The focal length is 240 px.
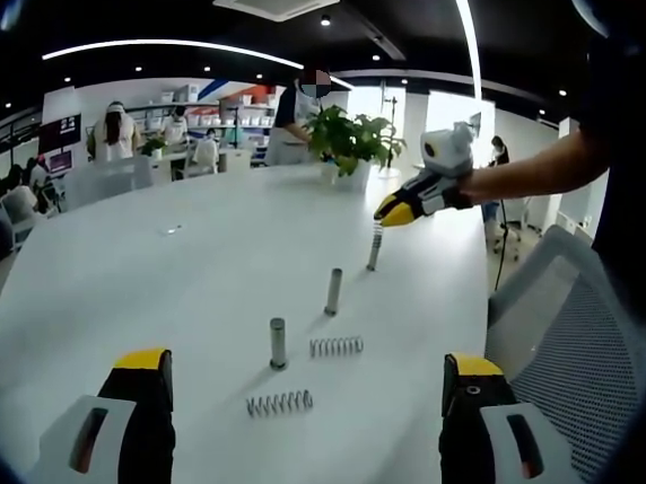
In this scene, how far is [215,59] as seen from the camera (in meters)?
3.58

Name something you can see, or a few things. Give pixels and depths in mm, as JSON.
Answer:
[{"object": "potted plant", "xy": [347, 141], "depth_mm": 807}]

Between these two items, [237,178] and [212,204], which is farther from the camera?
[237,178]

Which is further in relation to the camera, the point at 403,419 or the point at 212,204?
the point at 212,204

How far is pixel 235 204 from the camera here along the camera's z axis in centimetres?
63.5

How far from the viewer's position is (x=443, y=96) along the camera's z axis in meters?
4.00

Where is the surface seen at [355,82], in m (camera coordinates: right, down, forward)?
(0.840, -3.984, 4.988)

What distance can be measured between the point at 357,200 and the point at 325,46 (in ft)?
15.91

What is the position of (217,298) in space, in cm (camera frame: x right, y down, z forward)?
(-13.2, 7.1, 27.4)

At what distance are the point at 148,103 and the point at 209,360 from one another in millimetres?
5120

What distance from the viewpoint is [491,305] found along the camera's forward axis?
0.32 m

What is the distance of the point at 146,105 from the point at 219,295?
4.84 m

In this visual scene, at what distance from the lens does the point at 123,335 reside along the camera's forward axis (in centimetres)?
18.2

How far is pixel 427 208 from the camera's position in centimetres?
31.0

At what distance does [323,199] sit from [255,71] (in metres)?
5.46

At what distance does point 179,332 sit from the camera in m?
0.21

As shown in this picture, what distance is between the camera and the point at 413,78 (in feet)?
14.04

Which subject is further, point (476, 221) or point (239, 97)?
point (239, 97)
